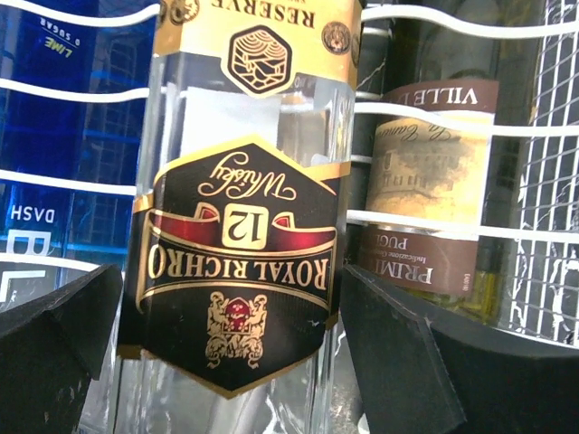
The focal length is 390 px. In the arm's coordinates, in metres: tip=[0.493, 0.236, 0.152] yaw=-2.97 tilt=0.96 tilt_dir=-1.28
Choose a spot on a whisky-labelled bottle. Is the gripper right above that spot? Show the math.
Whisky-labelled bottle: pixel (238, 181)
Going straight down, the gripper lands at: (228, 271)
Offset right in the image ≈ 0.010 m
Offset up in the image ≈ 0.027 m
Image right, in the arm's axes = (cos(yaw), sin(yaw)) = (cos(-2.97), sin(-2.97)) = (-0.985, -0.171)
Image up, in the arm's axes = (-sin(yaw), cos(yaw)) = (0.171, -0.985)
Move = offset right × image right + offset up × image up = 0.010 × (-0.985, -0.171) + 0.027 × (0.171, -0.985) = (-0.005, -0.028) m
Target = tip + move = (0.493, 0.236) + (-0.005, -0.028) = (0.488, 0.208) m
Length of the move = √((-0.005)² + (-0.028)²) = 0.028 m
Lined up (within 0.02 m)? 0.028 ≥ 0.02, so no
